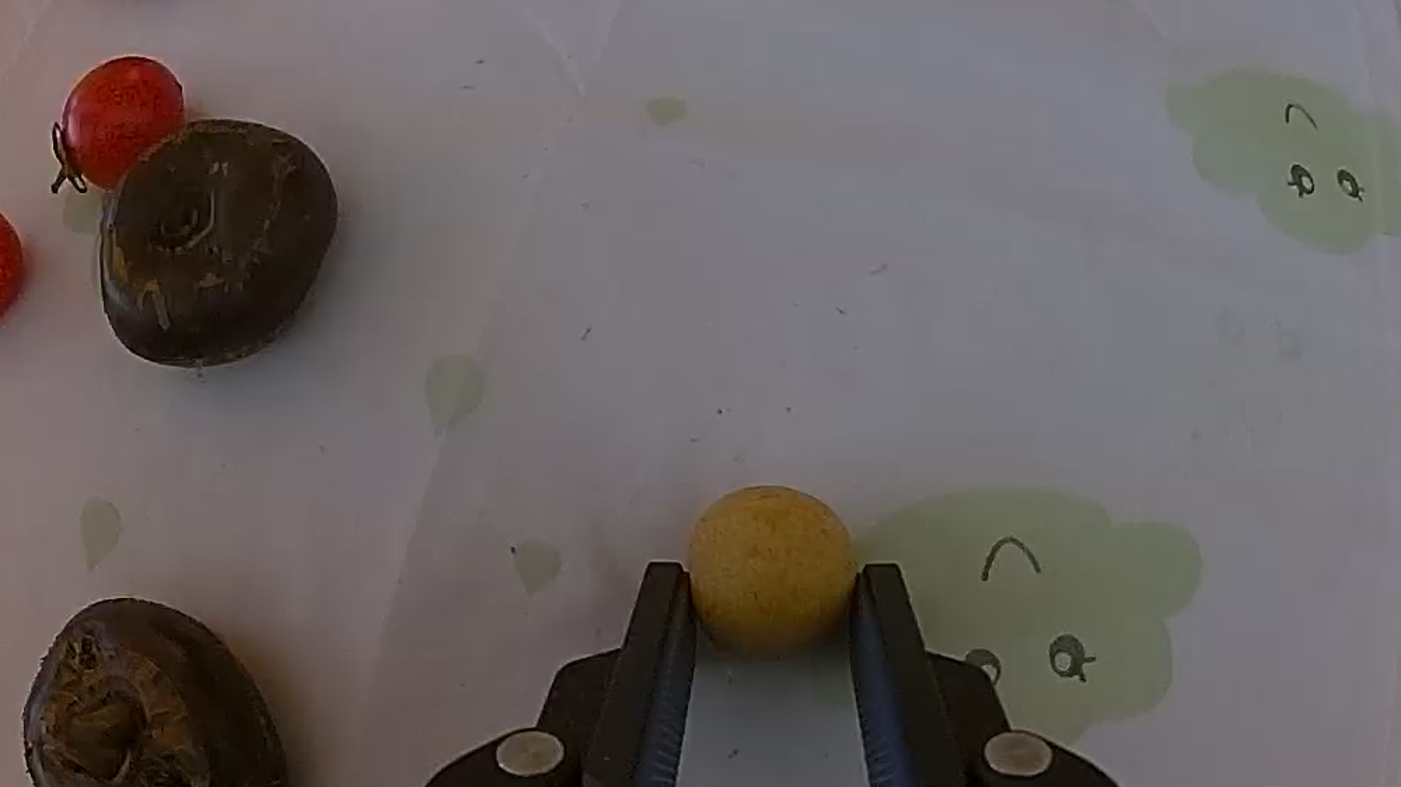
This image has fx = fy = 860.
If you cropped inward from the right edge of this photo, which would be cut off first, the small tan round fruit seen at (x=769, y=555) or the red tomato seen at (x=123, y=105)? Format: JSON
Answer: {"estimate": "the small tan round fruit"}
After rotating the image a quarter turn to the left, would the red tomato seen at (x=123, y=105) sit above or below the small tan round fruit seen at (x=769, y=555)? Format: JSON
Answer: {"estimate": "below"}
